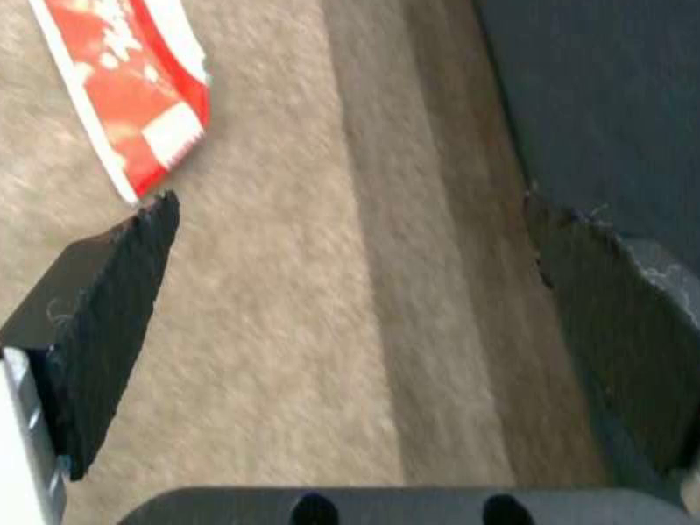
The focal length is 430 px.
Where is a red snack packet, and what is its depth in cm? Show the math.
Pixel: (127, 53)
Edge pixels: (67, 90), (193, 35)
Size in the image = √((193 − 67)² + (90 − 35)²) = 137 px
Actual size ≈ 10.2 cm
Depth = focal length × actual size ÷ size in the image = 430 × 10.2 ÷ 137 = 32.0 cm
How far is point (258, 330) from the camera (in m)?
0.341
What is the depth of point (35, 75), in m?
0.326
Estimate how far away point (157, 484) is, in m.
0.279
